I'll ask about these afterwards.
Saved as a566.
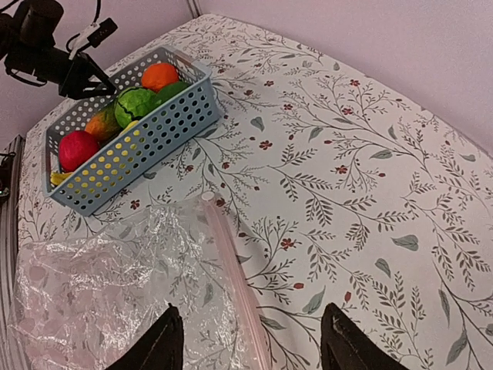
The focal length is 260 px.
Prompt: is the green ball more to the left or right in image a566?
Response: Left

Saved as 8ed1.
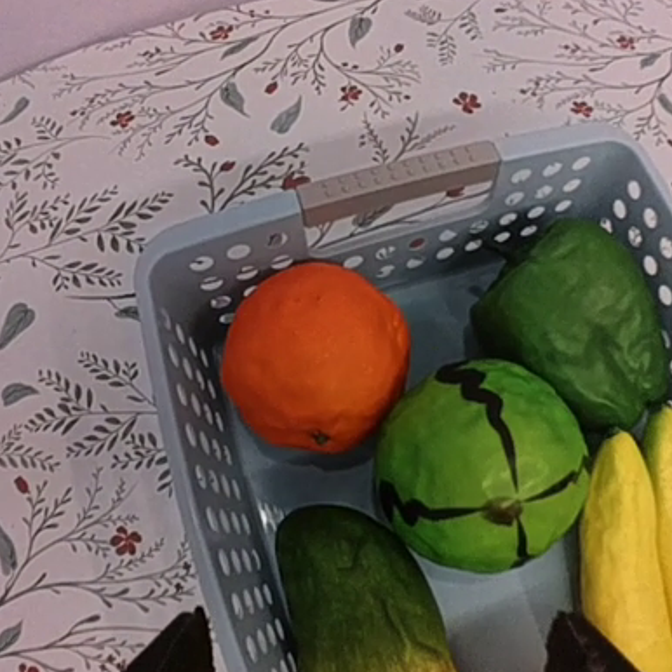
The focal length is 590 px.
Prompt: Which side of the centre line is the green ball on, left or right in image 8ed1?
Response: Right

